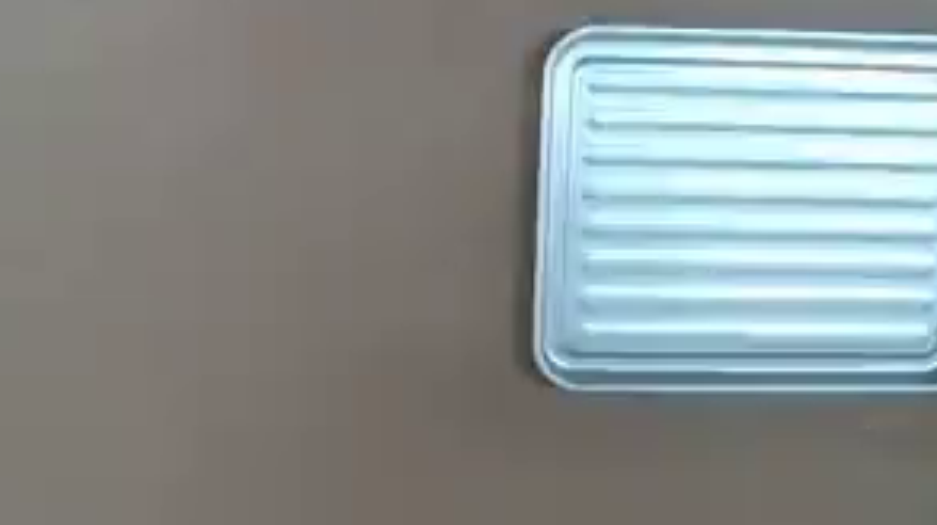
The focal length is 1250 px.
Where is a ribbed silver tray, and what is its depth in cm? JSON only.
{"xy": [769, 203], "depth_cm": 68.6}
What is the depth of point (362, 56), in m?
0.66
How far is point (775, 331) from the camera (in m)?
0.69
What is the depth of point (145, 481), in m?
0.68
